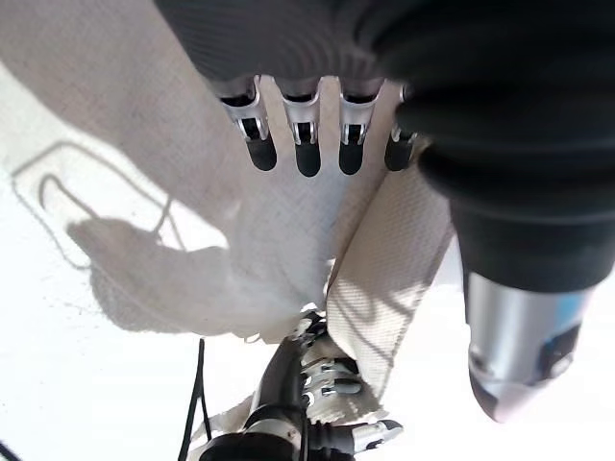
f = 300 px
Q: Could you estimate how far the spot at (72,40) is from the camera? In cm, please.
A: Around 20.8 cm
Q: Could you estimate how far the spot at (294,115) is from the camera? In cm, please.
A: Around 15.2 cm
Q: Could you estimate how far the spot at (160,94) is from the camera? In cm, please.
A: Around 21.5 cm
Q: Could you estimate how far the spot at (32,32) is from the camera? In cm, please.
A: Around 20.6 cm
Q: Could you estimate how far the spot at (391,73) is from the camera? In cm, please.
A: Around 6.1 cm
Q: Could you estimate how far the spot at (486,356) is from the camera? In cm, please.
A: Around 8.5 cm
